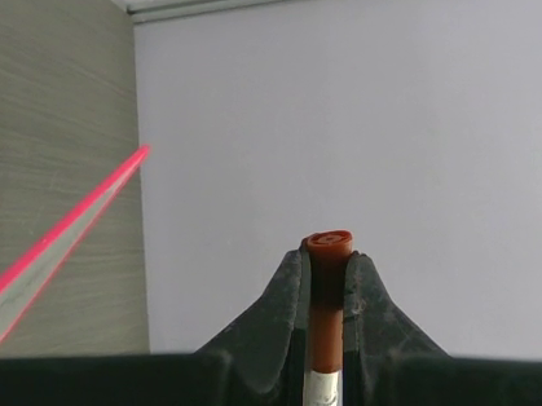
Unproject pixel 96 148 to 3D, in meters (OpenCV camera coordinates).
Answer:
(-0.248, -0.079, 0.834)

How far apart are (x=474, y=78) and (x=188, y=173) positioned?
50.7 centimetres

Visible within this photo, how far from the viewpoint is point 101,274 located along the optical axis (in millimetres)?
816

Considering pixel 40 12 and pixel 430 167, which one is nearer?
pixel 40 12

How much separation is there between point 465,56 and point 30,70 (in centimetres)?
64.1

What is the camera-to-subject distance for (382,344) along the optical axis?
0.08 metres

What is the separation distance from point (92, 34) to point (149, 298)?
43.1 centimetres

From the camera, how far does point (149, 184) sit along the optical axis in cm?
99.4

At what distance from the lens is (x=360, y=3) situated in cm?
93.7

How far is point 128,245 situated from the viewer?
2.964ft

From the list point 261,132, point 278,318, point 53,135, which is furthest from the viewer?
point 261,132

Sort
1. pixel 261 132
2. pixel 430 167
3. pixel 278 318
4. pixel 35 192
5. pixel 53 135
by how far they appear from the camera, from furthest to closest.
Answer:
pixel 261 132 > pixel 430 167 > pixel 53 135 > pixel 35 192 > pixel 278 318

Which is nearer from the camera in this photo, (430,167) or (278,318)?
(278,318)

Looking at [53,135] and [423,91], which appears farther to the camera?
[423,91]

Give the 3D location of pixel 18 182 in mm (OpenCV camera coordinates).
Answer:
(-284, -23, 669)

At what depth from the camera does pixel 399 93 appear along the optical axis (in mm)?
909

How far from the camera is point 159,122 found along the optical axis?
3.285ft

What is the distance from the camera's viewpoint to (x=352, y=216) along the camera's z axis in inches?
35.87

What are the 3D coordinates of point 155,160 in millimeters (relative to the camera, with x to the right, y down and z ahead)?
(-196, -73, 996)

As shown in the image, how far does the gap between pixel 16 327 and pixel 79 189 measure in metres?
0.21

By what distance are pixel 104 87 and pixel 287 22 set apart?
32.4 cm

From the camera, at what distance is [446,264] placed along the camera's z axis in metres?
0.87
